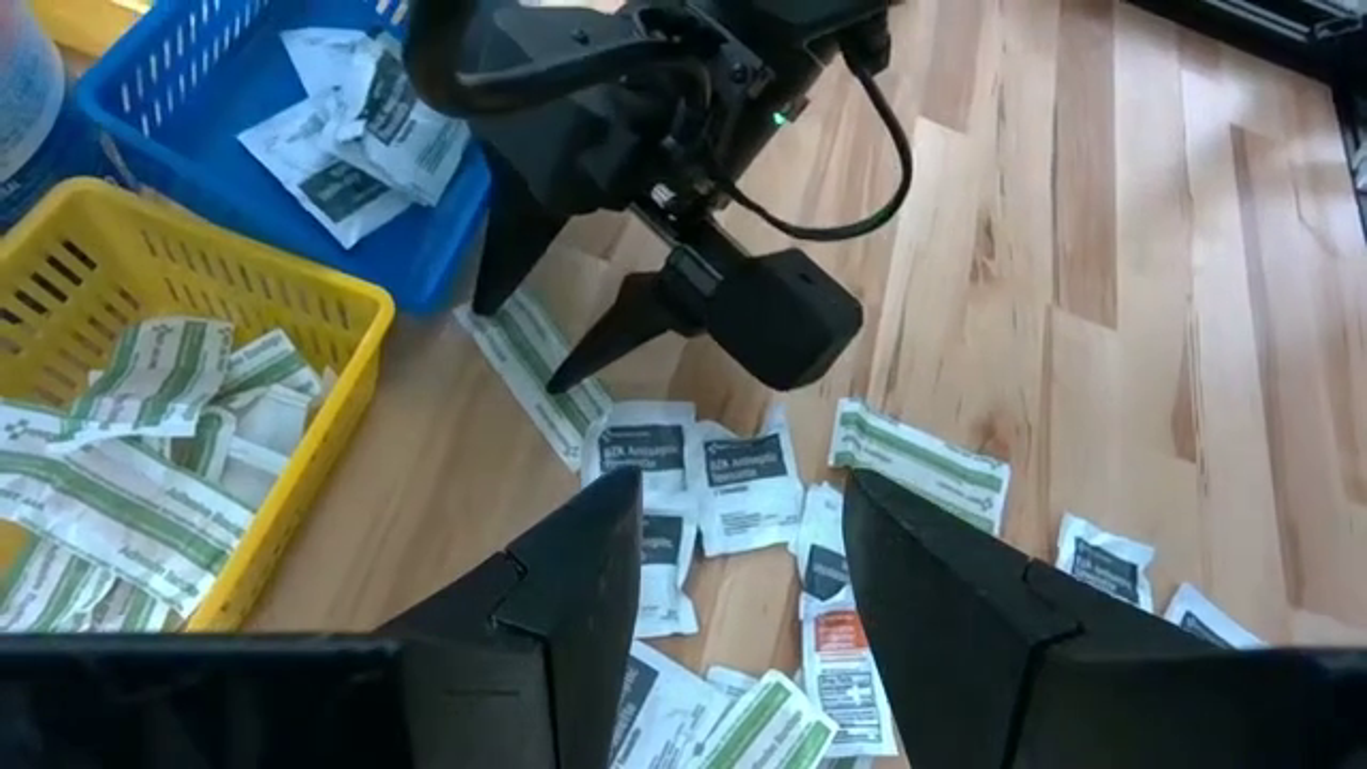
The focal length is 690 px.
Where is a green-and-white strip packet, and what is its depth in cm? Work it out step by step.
Pixel: (962, 479)
Edges: (833, 428), (1004, 501)
Size in the image = √((1004 - 833)² + (501 - 428)²) = 186 px
True size ≈ 8.5 cm
Distance = focal length × true size / size in the image = 690 × 8.5 / 186 = 31.5 cm
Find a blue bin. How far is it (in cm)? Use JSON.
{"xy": [193, 77], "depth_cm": 27.3}
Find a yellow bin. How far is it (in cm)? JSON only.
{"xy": [112, 259], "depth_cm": 24.0}
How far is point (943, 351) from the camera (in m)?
0.339
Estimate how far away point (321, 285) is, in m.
0.227
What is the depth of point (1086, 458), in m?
0.331
